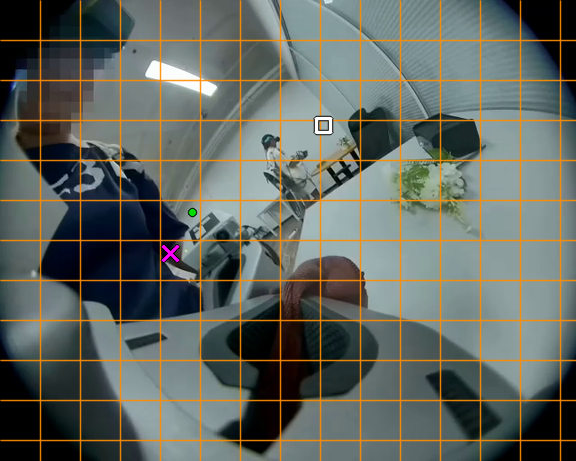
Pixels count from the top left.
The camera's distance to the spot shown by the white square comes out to 8 feet.
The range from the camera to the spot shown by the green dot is 13 feet.
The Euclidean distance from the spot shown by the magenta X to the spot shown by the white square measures 10 feet.
